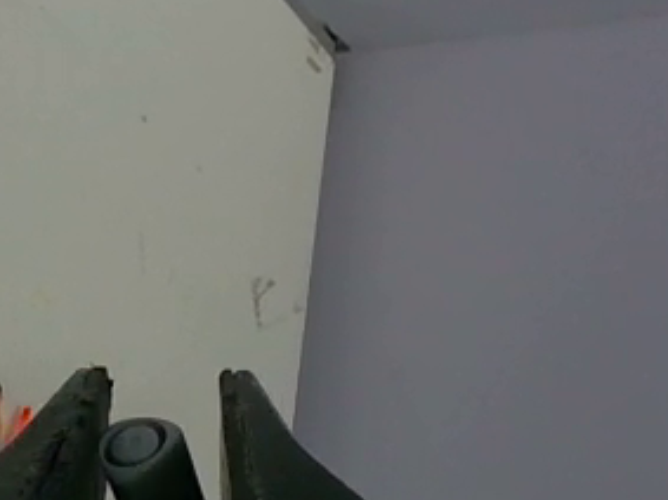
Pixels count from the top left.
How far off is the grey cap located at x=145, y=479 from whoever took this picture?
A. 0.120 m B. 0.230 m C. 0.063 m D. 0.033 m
A
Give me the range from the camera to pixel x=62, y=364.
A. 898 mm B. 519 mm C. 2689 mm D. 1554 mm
B
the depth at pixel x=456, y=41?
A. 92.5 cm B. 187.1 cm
A
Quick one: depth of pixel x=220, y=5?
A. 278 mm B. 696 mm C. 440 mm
B
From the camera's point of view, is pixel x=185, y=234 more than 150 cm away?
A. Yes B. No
B
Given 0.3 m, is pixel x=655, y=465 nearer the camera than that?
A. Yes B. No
B
